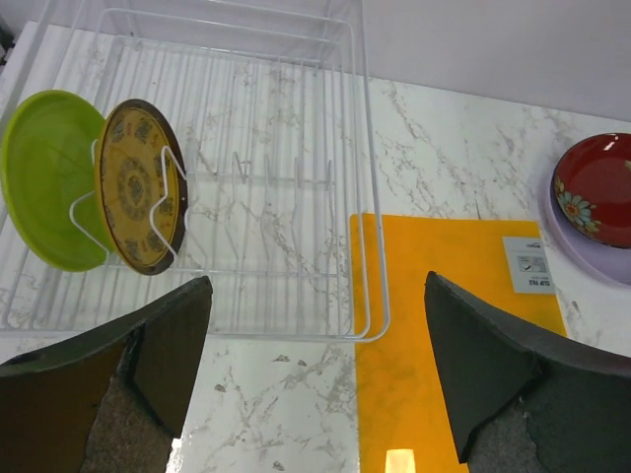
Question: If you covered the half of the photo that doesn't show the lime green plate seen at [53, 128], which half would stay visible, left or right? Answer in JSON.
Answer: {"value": "left"}

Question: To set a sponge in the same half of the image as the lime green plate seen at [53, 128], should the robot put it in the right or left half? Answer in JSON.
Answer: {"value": "left"}

